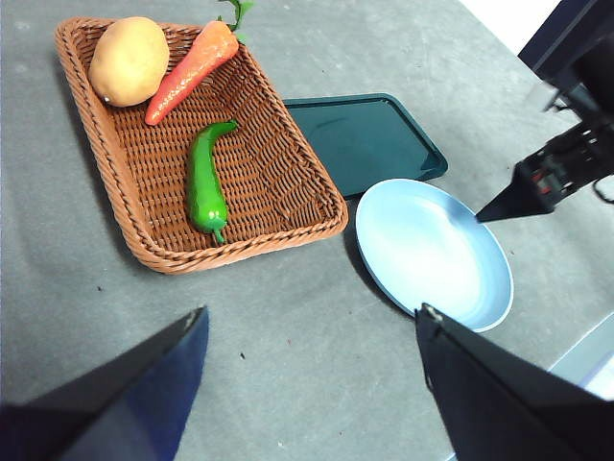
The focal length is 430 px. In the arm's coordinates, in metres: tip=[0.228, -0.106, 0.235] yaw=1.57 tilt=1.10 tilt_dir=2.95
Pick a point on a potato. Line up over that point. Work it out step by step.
Potato: at (129, 60)
Spot straight below the gripper: below the image
Offset right in the image ~ -0.127 m
Offset up in the image ~ 0.311 m
Image right, in the arm's axes = (cos(yaw), sin(yaw)) = (cos(1.57), sin(1.57)) = (0.001, 1.000)
Image up, in the arm's axes = (-sin(yaw), cos(yaw)) = (-1.000, 0.001)
Move = offset right * image right + offset up * image up = -0.127 * (0.001, 1.000) + 0.311 * (-1.000, 0.001) = (-0.311, -0.127) m
Goal = tip + move = (0.228, -0.106) + (-0.311, -0.127) = (-0.083, -0.233) m
Length of the move = sqrt((-0.311)**2 + (-0.127)**2) = 0.336 m
Lined up before the move (within 0.02 m)? 0.336 >= 0.02, so no
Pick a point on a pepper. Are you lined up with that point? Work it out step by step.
Pepper: at (204, 180)
Spot straight below the gripper: below the image
Offset right in the image ~ -0.041 m
Offset up in the image ~ 0.223 m
Image right, in the arm's axes = (cos(yaw), sin(yaw)) = (cos(1.57), sin(1.57)) = (0.001, 1.000)
Image up, in the arm's axes = (-sin(yaw), cos(yaw)) = (-1.000, 0.001)
Move = offset right * image right + offset up * image up = -0.041 * (0.001, 1.000) + 0.223 * (-1.000, 0.001) = (-0.223, -0.041) m
Goal = tip + move = (0.228, -0.106) + (-0.223, -0.041) = (0.005, -0.147) m
Length of the move = sqrt((-0.223)**2 + (-0.041)**2) = 0.227 m
Lined up (within 0.02 m)? 0.227 >= 0.02, so no
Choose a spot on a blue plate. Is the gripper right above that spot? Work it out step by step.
Blue plate: at (432, 252)
Spot straight below the gripper: below the image
Offset right in the image ~ 0.228 m
Offset up in the image ~ 0.247 m
Image right, in the arm's axes = (cos(yaw), sin(yaw)) = (cos(1.57), sin(1.57)) = (0.001, 1.000)
Image up, in the arm's axes = (-sin(yaw), cos(yaw)) = (-1.000, 0.001)
Move = offset right * image right + offset up * image up = 0.228 * (0.001, 1.000) + 0.247 * (-1.000, 0.001) = (-0.247, 0.228) m
Goal = tip + move = (0.228, -0.106) + (-0.247, 0.228) = (-0.019, 0.122) m
Length of the move = sqrt((-0.247)**2 + 0.228**2) = 0.336 m
Lined up (within 0.02 m)? 0.336 >= 0.02, so no
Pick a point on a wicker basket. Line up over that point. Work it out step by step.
Wicker basket: at (106, 143)
Spot straight below the gripper: below the image
Offset right in the image ~ -0.119 m
Offset up in the image ~ 0.214 m
Image right, in the arm's axes = (cos(yaw), sin(yaw)) = (cos(1.57), sin(1.57)) = (0.001, 1.000)
Image up, in the arm's axes = (-sin(yaw), cos(yaw)) = (-1.000, 0.001)
Move = offset right * image right + offset up * image up = -0.119 * (0.001, 1.000) + 0.214 * (-1.000, 0.001) = (-0.214, -0.119) m
Goal = tip + move = (0.228, -0.106) + (-0.214, -0.119) = (0.014, -0.225) m
Length of the move = sqrt((-0.214)**2 + (-0.119)**2) = 0.245 m
Lined up before the move (within 0.02 m)? 0.245 >= 0.02, so no
